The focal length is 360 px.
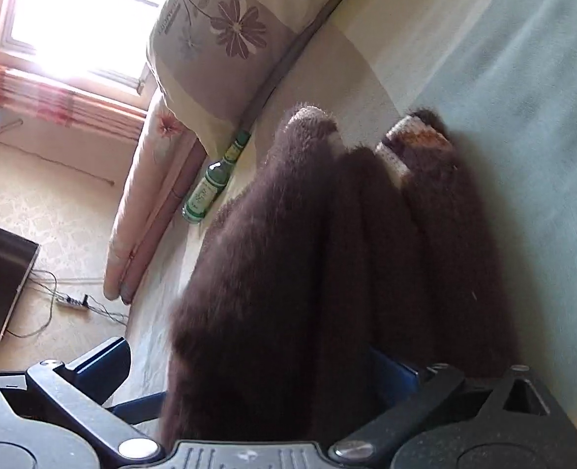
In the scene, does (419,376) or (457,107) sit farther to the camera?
(457,107)

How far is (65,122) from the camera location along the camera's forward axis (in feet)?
8.414

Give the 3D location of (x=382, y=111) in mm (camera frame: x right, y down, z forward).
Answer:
(85, -109, 306)

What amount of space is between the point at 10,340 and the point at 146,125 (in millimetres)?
1650

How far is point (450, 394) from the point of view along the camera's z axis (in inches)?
3.09

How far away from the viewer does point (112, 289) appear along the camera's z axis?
157.9 cm

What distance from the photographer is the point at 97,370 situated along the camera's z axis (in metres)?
0.098

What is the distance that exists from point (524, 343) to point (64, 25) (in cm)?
324.4

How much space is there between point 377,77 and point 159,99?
2.553 feet

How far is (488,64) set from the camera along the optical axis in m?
0.197

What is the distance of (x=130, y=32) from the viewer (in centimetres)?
234.5

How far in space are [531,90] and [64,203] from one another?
9.683ft

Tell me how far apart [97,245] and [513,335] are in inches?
106.76

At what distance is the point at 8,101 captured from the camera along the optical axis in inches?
91.00

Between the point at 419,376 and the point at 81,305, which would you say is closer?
the point at 419,376

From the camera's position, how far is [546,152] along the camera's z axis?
0.147 m

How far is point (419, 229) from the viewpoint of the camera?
175mm

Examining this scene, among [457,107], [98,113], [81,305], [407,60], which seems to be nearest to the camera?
[457,107]

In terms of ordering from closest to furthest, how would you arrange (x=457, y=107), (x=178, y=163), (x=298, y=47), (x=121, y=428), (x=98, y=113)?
1. (x=121, y=428)
2. (x=457, y=107)
3. (x=298, y=47)
4. (x=178, y=163)
5. (x=98, y=113)

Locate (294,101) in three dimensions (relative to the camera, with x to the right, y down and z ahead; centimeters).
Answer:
(1.3, -19.7, 52.2)

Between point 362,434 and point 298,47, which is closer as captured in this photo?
point 362,434

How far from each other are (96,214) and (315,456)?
115.02 inches

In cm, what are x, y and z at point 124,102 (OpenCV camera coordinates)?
(-129.8, -110.2, 263.5)
